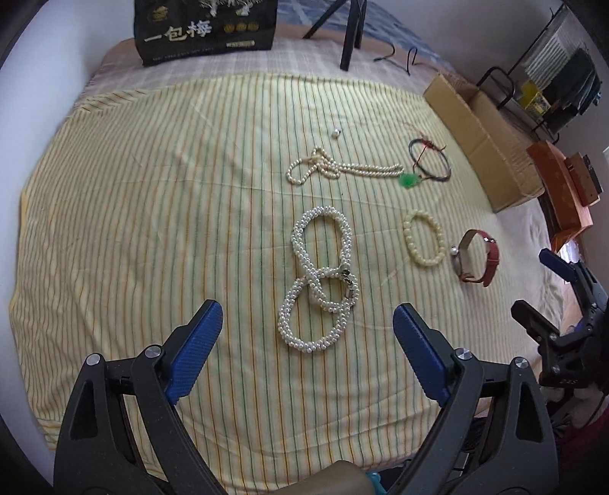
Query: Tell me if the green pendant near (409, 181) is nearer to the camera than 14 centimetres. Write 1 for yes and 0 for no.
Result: 0
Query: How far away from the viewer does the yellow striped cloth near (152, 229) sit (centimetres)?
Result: 17
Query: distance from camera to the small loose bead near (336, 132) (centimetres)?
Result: 25
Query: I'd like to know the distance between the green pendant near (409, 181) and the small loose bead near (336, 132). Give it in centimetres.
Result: 10
